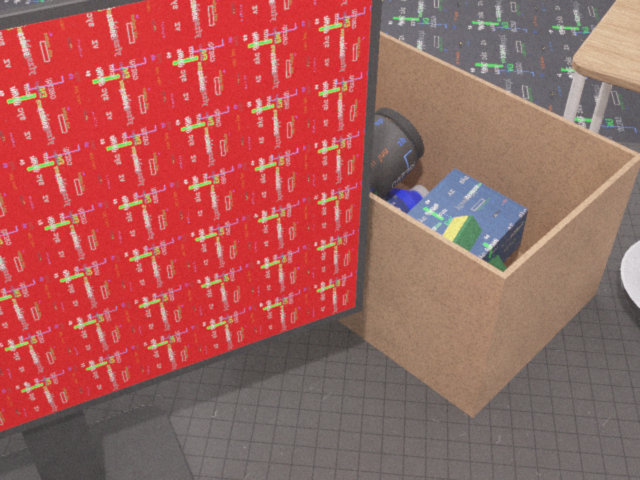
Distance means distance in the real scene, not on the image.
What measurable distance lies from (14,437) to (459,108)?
649 millimetres

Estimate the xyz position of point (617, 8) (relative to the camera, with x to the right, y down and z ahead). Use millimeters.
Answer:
(760, -591, 2140)

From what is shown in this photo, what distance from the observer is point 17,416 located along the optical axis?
71.4cm

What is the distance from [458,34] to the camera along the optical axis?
2.945 metres

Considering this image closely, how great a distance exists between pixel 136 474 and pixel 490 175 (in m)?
0.564

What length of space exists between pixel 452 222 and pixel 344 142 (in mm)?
319

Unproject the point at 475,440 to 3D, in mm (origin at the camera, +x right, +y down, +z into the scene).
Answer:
(167, 216, 901)

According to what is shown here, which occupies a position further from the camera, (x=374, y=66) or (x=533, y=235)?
(x=533, y=235)

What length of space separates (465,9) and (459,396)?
2.415m

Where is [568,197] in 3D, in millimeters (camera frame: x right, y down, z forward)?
(298, -51, 1004)

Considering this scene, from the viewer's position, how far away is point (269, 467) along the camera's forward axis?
2.872 feet

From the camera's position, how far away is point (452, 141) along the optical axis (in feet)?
3.593

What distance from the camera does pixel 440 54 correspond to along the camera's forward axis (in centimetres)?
284.6

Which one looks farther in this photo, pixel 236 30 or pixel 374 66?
pixel 374 66

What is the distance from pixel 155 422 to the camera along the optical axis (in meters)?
0.903

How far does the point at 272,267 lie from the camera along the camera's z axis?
28.92 inches

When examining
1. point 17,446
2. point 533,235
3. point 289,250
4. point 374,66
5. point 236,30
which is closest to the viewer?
point 236,30

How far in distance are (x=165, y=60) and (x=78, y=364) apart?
0.287m

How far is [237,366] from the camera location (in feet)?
3.186

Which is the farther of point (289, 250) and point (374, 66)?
point (289, 250)

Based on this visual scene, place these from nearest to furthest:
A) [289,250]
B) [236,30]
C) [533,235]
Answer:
[236,30], [289,250], [533,235]

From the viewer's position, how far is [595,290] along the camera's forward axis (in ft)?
3.436

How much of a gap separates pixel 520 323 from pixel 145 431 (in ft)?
1.356
